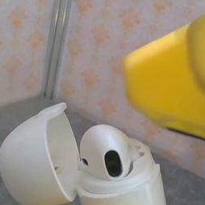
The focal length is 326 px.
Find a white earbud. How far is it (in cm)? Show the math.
Position in the image: (107, 152)
Edge pixels: (81, 140), (130, 165)
Span in the image = √((130 - 81)² + (165 - 140)²) = 55 px
Actual span ≈ 1.3 cm
Distance from the camera = focal length × actual span / span in the image = 326 × 1.3 / 55 = 7.7 cm
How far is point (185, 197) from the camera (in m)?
0.679
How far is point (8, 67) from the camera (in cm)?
82.9
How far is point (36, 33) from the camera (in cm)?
86.6
